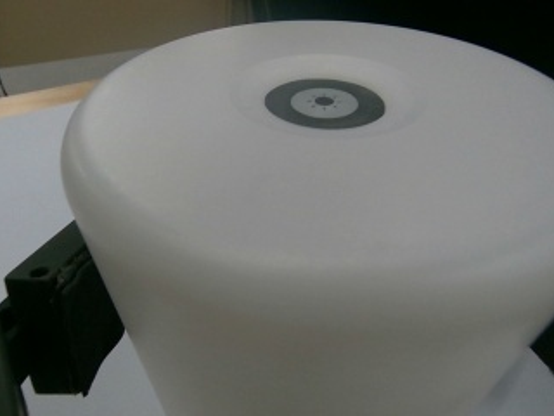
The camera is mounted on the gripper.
Out of the spot at pixel (118,58) and the cup @ (350,260), which is closer in? Return JSON.

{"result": "cup @ (350,260)"}

What's the camera depth reading for the spot at pixel (38,285)? Use m. Return JSON.

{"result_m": 0.065}

Compute the depth of the spot at pixel (52,318) in camera coordinates. Use m. Return JSON.

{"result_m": 0.067}

Checking: how far is the spot at pixel (492,300) from my camera right now? Use m. Return JSON.

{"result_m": 0.048}

From the camera, how far is the spot at pixel (54,33)? Use m. Return JSON.

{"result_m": 1.346}

Would you say the spot at pixel (96,175) lies more than 0.029 metres from where the camera is? Return JSON.

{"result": true}

